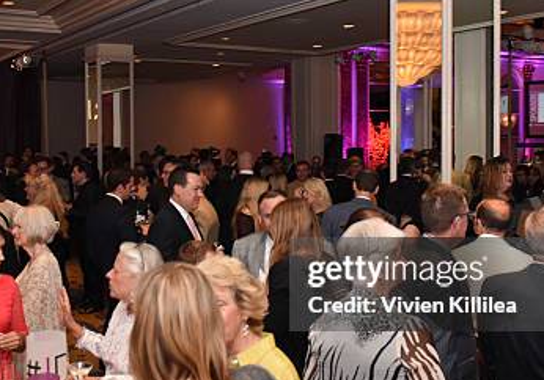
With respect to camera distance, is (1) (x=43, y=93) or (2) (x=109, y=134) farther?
(1) (x=43, y=93)

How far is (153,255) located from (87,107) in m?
9.20

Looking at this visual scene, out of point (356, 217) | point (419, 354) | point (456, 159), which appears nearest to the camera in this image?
point (419, 354)

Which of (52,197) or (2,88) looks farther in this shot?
(2,88)

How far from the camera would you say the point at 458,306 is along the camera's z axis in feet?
9.74

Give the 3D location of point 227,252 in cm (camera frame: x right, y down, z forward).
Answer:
(-43, 59, 680)

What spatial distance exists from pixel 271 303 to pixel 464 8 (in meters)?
3.36

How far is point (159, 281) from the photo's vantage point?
5.24 ft

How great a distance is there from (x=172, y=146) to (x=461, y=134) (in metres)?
15.5

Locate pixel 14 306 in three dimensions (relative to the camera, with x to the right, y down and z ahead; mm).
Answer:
(-1077, 492, 2917)

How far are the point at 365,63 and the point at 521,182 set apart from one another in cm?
732

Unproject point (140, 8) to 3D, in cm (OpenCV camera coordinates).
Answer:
(-159, -220, 847)

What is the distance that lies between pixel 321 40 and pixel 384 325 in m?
9.88

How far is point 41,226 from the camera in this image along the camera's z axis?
3639 mm

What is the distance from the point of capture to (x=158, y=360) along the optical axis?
5.02ft

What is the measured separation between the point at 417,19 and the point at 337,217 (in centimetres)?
182

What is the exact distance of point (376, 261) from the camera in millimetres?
2463

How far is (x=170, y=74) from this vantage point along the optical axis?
1772 centimetres

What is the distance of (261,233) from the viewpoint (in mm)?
4134

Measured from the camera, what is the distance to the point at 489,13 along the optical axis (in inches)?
223

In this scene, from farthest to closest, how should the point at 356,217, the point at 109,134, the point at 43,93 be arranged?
the point at 43,93, the point at 109,134, the point at 356,217

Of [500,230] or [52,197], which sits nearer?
[500,230]

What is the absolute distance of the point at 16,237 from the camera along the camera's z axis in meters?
3.75
